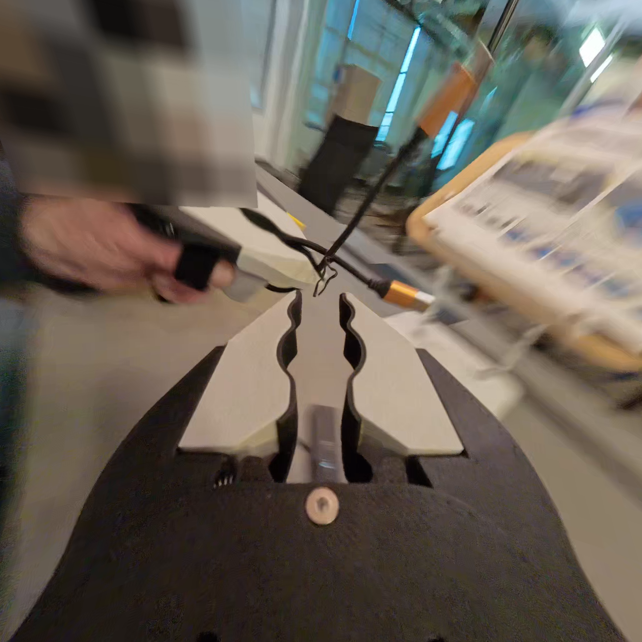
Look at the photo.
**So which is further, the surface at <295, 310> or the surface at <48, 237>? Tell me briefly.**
The farther one is the surface at <48, 237>.

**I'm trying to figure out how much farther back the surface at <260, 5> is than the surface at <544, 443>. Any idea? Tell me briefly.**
Around 136.9in deeper.

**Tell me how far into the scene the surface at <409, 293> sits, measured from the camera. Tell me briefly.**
It's about 6.5in away.

